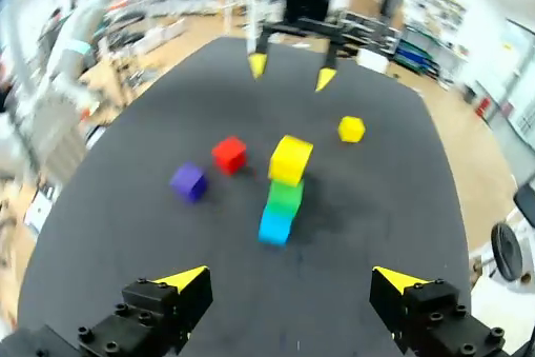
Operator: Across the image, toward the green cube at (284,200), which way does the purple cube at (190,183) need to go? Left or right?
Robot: right
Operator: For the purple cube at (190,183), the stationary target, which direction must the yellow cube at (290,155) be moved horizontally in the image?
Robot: left
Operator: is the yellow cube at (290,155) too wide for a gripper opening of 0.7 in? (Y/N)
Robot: Y
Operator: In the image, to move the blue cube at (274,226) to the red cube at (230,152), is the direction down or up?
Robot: up
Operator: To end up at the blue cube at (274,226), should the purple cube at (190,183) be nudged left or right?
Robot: right
